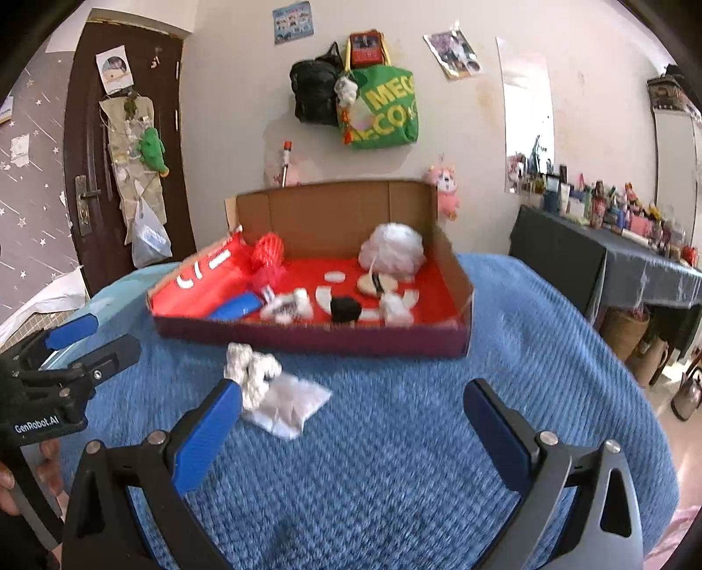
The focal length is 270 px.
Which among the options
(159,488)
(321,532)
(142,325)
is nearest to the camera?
(159,488)

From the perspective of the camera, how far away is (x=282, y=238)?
461 mm

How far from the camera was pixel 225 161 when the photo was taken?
1164 millimetres

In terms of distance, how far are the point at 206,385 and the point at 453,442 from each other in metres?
0.211

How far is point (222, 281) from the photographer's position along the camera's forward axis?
1.233 ft

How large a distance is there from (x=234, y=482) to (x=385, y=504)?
0.097 metres

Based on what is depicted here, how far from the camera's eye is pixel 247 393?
0.601ft

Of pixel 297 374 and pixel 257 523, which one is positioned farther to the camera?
pixel 297 374

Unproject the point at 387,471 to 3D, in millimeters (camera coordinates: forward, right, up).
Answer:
(144, 23, -104)

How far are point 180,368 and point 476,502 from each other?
0.282m

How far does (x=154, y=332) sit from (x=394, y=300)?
0.313 meters

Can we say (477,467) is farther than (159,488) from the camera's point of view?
Yes

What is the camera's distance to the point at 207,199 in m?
1.282

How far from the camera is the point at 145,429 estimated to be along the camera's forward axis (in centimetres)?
16.2

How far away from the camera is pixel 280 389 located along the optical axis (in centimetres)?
20.0

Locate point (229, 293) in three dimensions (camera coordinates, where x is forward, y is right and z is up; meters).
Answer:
(0.367, -0.180, 0.017)

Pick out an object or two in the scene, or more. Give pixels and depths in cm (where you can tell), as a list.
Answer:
- black ball (345, 308): 26.7 cm
- flat white packet (287, 405): 18.4 cm
- red mesh puff (267, 254)
- cardboard tray (307, 335): 22.9 cm
- white mesh puff (392, 249)
- blue roll (234, 307): 30.4 cm

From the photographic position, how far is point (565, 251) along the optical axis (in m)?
0.717
